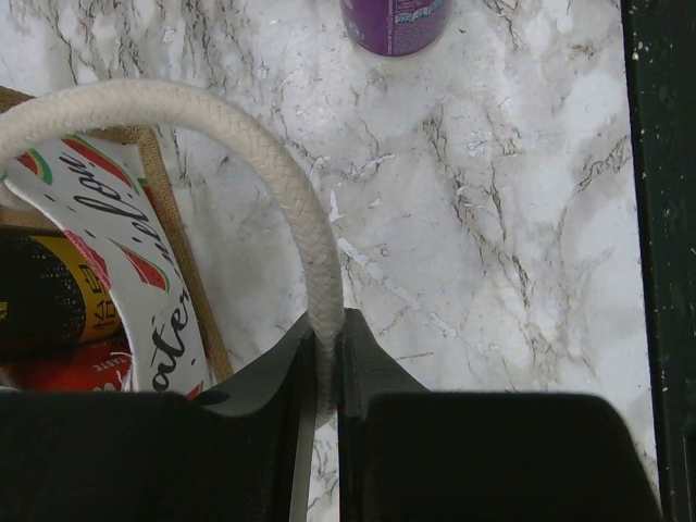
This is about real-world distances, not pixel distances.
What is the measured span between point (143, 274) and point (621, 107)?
0.27 metres

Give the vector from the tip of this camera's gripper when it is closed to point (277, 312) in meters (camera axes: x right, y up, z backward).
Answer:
(-0.039, -0.010, -0.117)

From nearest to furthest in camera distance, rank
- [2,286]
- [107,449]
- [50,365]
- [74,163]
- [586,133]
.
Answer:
[107,449] < [2,286] < [50,365] < [74,163] < [586,133]

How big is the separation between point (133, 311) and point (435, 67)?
0.707 ft

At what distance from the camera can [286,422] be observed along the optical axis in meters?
0.07

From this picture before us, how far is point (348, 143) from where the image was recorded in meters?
0.26

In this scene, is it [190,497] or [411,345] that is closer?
[190,497]

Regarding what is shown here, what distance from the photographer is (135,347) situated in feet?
0.44

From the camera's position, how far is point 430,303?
0.840ft

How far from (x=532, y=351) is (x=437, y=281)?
6.9 centimetres

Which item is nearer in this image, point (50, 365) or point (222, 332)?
point (50, 365)

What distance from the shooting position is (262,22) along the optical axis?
266 mm

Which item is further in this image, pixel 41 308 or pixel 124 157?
pixel 124 157

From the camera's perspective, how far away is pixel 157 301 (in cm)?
15.9

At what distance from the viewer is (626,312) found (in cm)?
24.4

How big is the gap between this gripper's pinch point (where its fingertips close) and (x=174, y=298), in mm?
73

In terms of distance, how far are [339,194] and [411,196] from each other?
0.143 feet

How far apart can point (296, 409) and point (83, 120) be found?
0.09 meters

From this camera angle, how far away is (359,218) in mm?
260

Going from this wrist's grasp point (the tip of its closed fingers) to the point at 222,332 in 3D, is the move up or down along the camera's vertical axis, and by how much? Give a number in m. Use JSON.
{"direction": "down", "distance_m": 0.023}

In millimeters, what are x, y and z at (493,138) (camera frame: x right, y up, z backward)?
(84, 76, -252)

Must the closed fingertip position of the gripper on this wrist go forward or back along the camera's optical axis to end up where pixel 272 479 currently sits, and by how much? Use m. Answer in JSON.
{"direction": "back", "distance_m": 0.090}

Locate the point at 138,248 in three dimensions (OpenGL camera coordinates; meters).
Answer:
(-0.087, 0.007, -0.172)

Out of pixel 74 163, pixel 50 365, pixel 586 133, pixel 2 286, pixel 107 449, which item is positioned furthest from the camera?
pixel 586 133

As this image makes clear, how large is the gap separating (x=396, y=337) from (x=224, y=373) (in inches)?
4.32

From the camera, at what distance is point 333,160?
0.26 m

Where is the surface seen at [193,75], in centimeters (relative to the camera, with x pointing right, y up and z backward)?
(-10.2, 12.3, -27.1)
